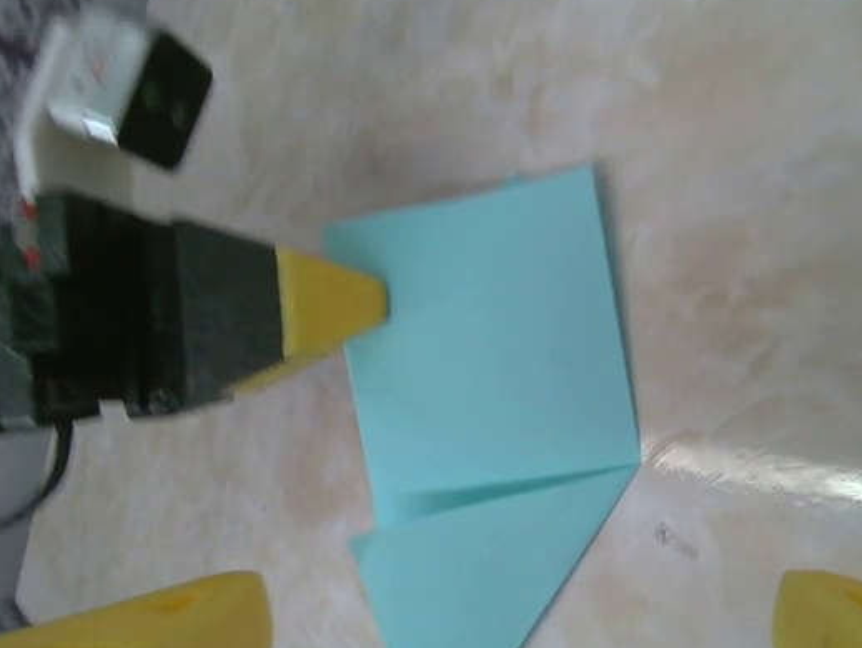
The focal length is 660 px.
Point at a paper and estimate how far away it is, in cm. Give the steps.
Pixel: (491, 385)
Opposite edges: (446, 202), (521, 644)
Size in pixels = sqrt((521 - 446)^2 + (644 - 202)^2) = 448 px
Physical size: about 14.7 cm
Distance = focal length * physical size / size in pixels = 660 * 14.7 / 448 = 21.7 cm
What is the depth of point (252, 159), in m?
0.413
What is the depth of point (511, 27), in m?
0.266
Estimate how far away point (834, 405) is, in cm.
15.9
